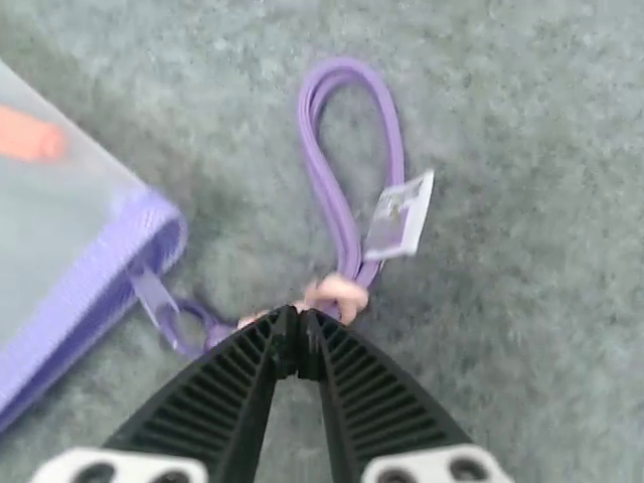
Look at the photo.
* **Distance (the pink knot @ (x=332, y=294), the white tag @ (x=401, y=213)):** 36 millimetres
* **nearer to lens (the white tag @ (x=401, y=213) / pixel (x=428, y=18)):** The white tag @ (x=401, y=213)
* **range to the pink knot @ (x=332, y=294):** 149 millimetres
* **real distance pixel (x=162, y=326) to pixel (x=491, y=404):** 111 millimetres
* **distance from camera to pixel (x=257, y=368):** 104 millimetres
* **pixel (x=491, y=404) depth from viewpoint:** 152 millimetres
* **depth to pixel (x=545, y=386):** 155 millimetres
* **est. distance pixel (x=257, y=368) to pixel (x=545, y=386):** 106 millimetres
